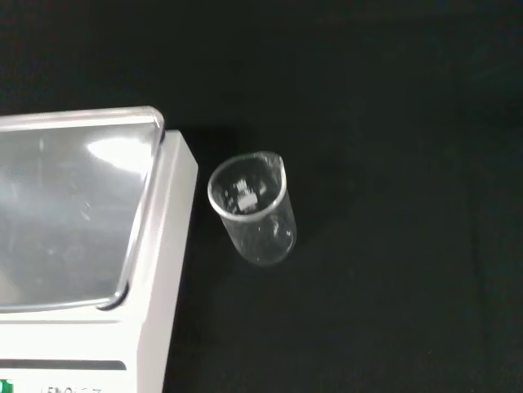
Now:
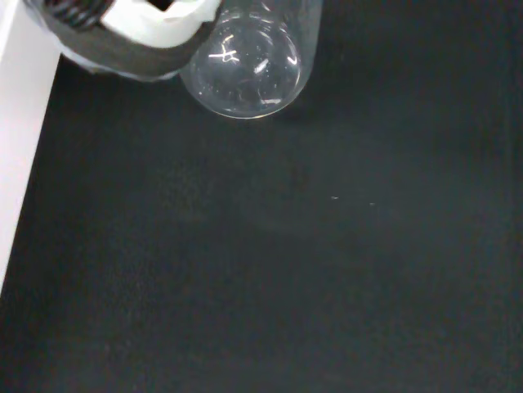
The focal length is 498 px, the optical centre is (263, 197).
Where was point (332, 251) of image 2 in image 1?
[354, 305]
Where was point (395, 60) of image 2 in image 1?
[387, 179]
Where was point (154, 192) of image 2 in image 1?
[245, 282]
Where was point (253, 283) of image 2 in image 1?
[306, 329]
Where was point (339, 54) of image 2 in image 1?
[350, 181]
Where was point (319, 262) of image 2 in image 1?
[346, 313]
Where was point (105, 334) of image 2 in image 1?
[225, 365]
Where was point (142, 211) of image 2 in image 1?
[239, 293]
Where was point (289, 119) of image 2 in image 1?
[321, 227]
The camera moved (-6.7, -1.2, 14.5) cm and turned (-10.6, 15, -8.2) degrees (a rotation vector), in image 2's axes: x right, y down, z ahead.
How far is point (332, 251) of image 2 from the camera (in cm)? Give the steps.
In image 1: (354, 305)
Lens distortion: small
Corrected for the turn = (354, 305) rotated by (10.6, -15, 8.2) degrees = (213, 213)
Shift in x = 213 - 332 = -119 px
Pixels from centre = 213 - 263 = -50 px
Depth = (focal length * move right - pixels from centre * move ahead) / shift = (498 * (-6.7) - (-50) * 14.5) / (-119) = (-3336.6 - (-725)) / (-119) = -2611.6 / (-119) = 21.9 cm
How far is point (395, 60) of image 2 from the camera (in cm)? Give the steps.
In image 1: (387, 179)
Lens distortion: small
Corrected for the turn = (387, 179) rotated by (10.6, -15, 8.2) degrees = (263, 95)
Shift in x = 263 - 395 = -132 px
Pixels from centre = 263 - 263 = 0 px
Depth = (focal length * move right - pixels from centre * move ahead) / shift = (498 * (-6.7) - 0 * 14.5) / (-132) = (-3336.6 - 0) / (-132) = -3336.6 / (-132) = 25.3 cm
